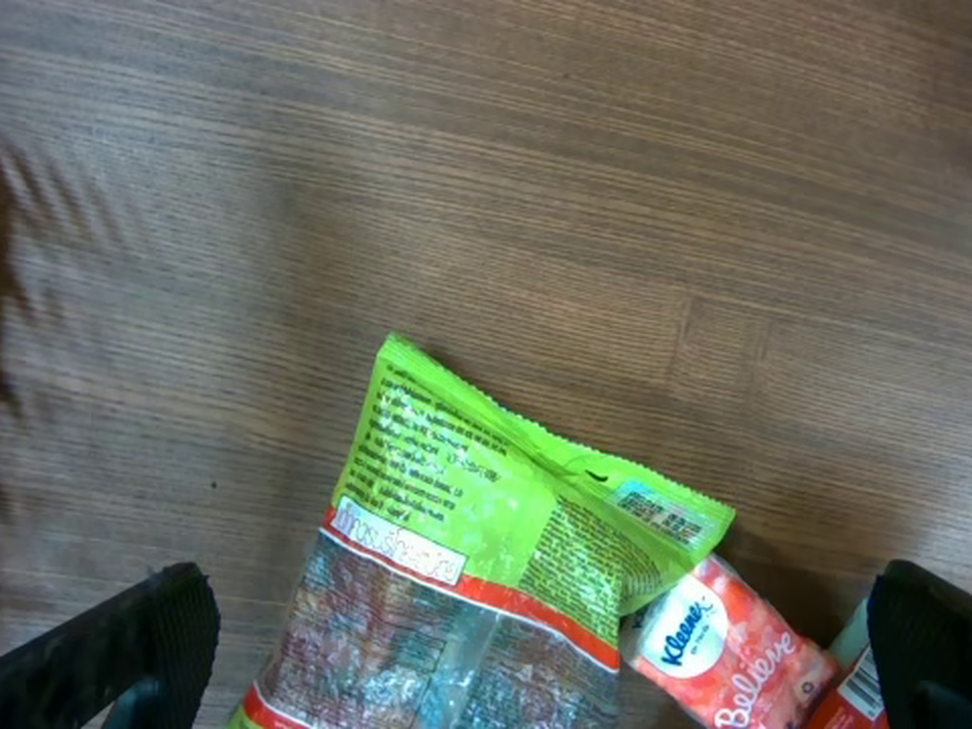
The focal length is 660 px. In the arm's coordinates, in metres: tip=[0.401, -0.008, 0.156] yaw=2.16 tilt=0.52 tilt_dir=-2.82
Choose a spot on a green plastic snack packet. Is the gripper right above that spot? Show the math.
Green plastic snack packet: at (507, 537)
Spot straight below the gripper: (486, 480)
Offset right in the image ≈ 0.007 m
Offset up in the image ≈ -0.019 m
Image right, in the arm's axes = (cos(yaw), sin(yaw)) = (cos(2.16), sin(2.16)) = (-0.556, 0.831)
Image up, in the arm's axes = (-sin(yaw), cos(yaw)) = (-0.831, -0.556)
Move = offset right × image right + offset up × image up = 0.007 × (-0.556, 0.831) + (-0.019) × (-0.831, -0.556) = (0.012, 0.016) m
Goal = tip + move = (0.401, -0.008) + (0.012, 0.016) = (0.413, 0.008) m
Distance to move = √(0.012² + 0.016²) = 0.02000 m
Lined up (within 0.02 m)? 0.02000 ≥ 0.02, so no
